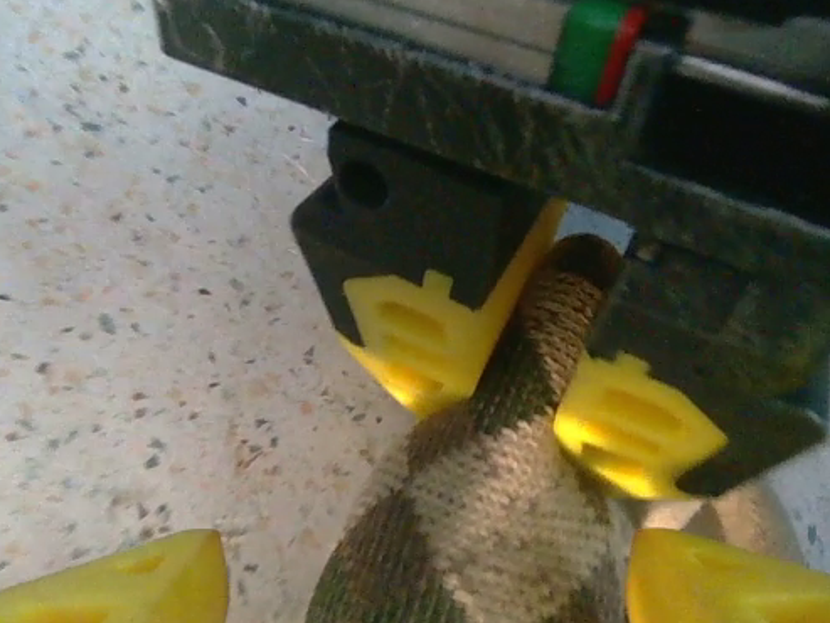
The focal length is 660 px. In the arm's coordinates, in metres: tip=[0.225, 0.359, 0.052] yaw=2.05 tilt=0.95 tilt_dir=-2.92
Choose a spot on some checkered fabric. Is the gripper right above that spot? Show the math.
Checkered fabric: at (470, 595)
Spot straight below the gripper: (424, 565)
Offset right in the picture ~ 0.006 m
Offset up in the picture ~ -0.004 m
Picture right, in the arm's axes = (cos(yaw), sin(yaw)) = (cos(2.05), sin(2.05)) = (-0.461, 0.887)
Picture up, in the arm's axes = (-sin(yaw), cos(yaw)) = (-0.887, -0.461)
Move = offset right * picture right + offset up * picture up = 0.006 * (-0.461, 0.887) + (-0.004) * (-0.887, -0.461) = (0.001, 0.007) m
Target = tip + move = (0.225, 0.359) + (0.001, 0.007) = (0.226, 0.366) m
Length of the move = sqrt(0.001**2 + 0.007**2) = 0.007 m
Lined up (within 0.02 m)? 0.007 < 0.02, so yes
